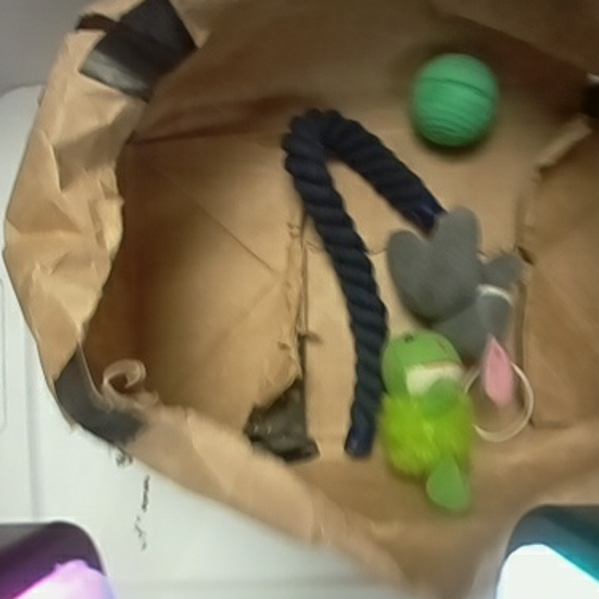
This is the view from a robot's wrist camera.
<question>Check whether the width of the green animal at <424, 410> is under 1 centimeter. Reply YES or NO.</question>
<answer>NO</answer>
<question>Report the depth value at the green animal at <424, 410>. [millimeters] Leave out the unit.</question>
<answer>206</answer>
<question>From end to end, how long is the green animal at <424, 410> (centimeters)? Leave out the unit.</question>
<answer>6.6</answer>
